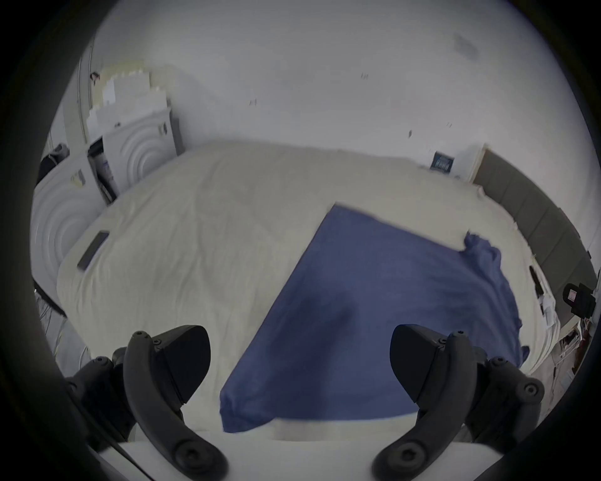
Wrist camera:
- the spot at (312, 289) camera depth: 0.300 m
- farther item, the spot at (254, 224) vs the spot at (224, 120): The spot at (224, 120)
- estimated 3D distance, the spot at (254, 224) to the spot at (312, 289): 0.207 m
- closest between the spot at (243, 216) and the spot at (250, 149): The spot at (243, 216)
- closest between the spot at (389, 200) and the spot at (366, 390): The spot at (366, 390)
